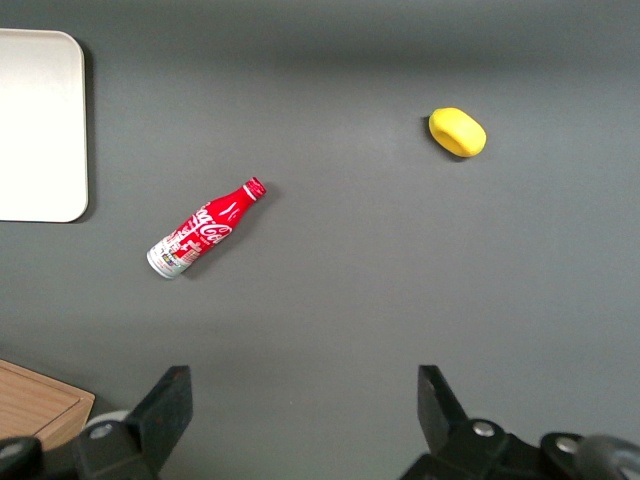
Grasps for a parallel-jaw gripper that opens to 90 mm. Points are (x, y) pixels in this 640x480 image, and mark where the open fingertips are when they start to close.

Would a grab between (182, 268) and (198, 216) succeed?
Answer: No

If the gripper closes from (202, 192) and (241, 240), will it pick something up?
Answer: Yes

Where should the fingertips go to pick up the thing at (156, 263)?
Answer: [[193, 207], [224, 247]]

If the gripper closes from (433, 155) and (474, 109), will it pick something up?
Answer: Yes

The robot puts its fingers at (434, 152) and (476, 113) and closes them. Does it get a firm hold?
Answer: Yes

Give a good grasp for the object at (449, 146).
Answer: [[431, 149], [480, 115]]

